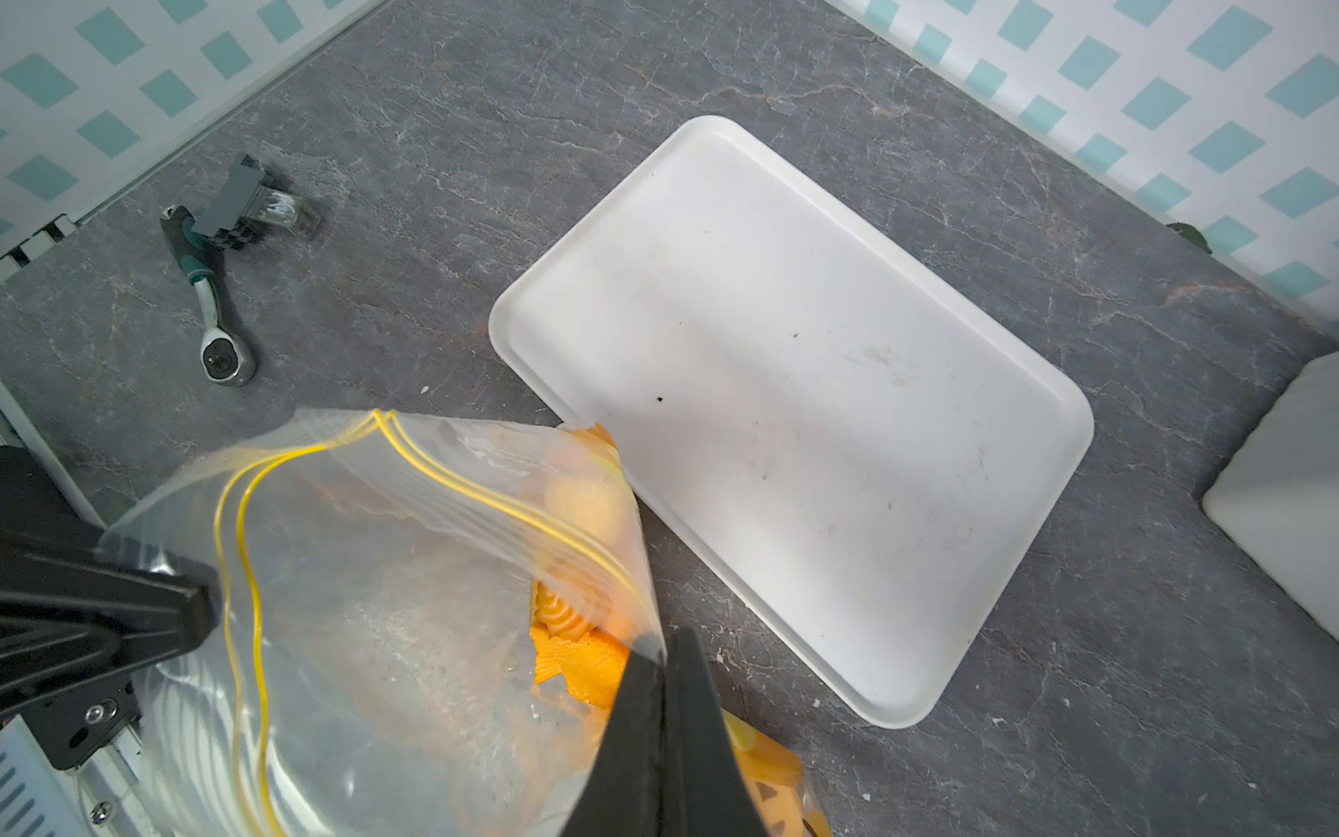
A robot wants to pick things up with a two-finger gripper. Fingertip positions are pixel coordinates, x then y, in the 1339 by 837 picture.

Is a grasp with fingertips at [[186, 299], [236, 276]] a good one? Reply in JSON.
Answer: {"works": true}

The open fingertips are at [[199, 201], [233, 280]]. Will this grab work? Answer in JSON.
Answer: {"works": true}

